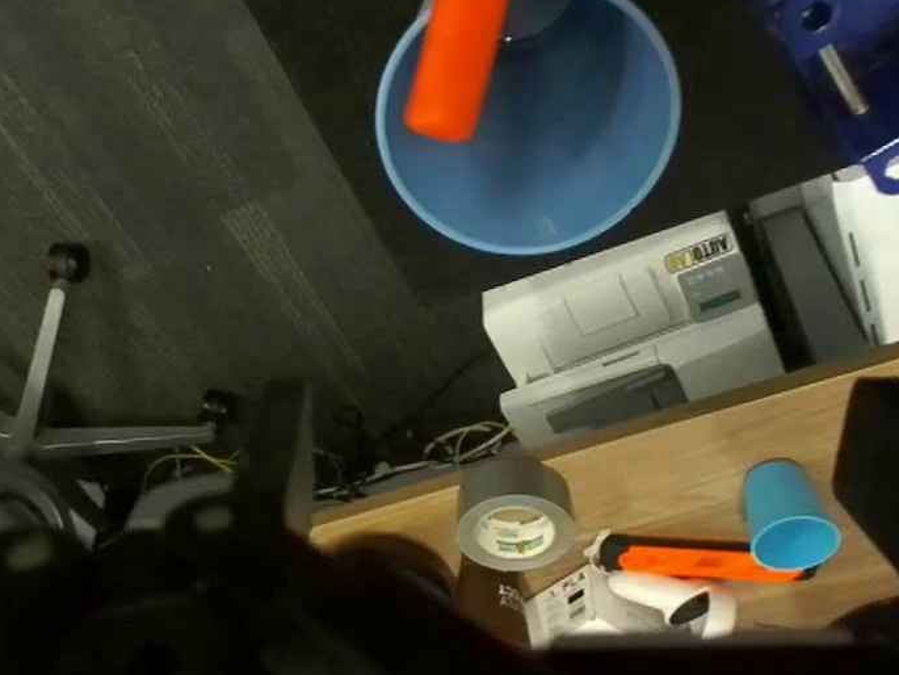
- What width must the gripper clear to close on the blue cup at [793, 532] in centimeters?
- 6.5 cm
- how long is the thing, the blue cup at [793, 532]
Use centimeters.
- 10.0 cm
